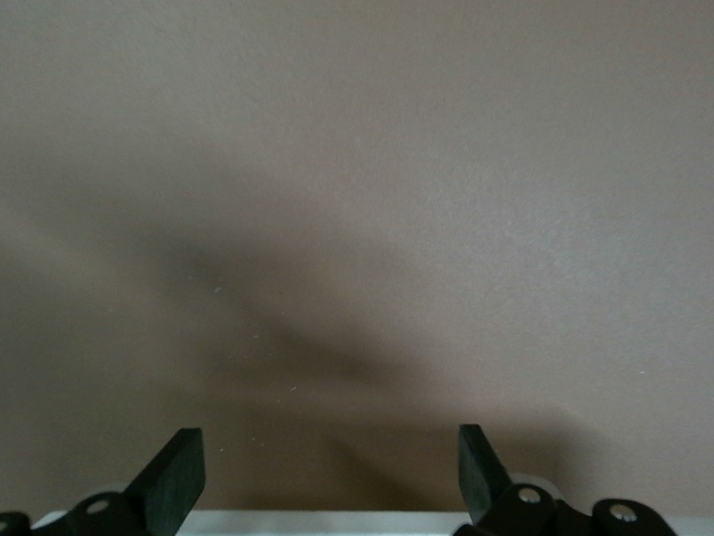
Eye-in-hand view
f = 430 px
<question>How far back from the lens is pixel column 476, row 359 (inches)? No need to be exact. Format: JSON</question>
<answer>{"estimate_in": 8}</answer>
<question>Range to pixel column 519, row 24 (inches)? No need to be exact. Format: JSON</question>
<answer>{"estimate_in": 8}</answer>
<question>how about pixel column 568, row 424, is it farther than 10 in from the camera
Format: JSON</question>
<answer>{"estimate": false}</answer>
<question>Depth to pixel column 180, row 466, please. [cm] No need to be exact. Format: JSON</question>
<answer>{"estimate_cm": 13}</answer>
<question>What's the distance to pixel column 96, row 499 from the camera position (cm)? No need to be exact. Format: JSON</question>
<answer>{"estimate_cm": 10}</answer>
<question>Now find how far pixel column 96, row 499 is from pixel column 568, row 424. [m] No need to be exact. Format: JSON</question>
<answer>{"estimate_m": 0.20}</answer>
